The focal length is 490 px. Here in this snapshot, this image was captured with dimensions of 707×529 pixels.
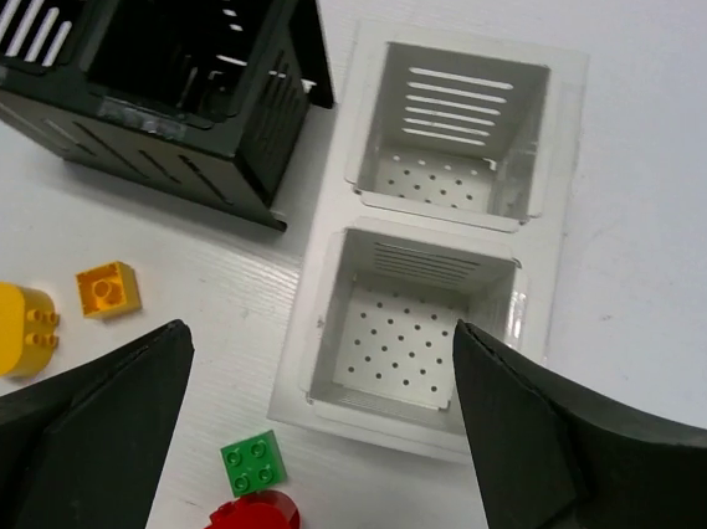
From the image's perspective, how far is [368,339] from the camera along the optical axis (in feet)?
1.004

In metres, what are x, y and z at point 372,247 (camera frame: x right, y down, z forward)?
(0.009, -0.008, 0.235)

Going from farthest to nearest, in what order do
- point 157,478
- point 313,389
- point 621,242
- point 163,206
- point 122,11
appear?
point 163,206
point 621,242
point 122,11
point 313,389
point 157,478

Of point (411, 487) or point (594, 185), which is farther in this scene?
point (594, 185)

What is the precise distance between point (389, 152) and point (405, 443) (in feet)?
0.657

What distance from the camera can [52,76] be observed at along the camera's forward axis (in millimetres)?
236

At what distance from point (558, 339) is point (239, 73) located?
0.287 metres

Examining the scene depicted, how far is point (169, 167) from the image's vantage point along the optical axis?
10.73 inches

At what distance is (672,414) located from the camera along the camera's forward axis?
310 millimetres

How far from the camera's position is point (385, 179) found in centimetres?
32.8

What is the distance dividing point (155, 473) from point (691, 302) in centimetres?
34.3

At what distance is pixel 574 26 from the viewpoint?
1.207 feet

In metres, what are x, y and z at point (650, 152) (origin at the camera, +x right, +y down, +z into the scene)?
(0.208, -0.079, 0.346)

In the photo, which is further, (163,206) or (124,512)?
(163,206)

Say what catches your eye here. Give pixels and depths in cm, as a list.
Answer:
- dark green brick (252,461): 30.1 cm

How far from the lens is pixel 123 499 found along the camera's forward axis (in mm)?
102

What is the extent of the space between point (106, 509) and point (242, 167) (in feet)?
0.619

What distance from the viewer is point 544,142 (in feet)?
0.704
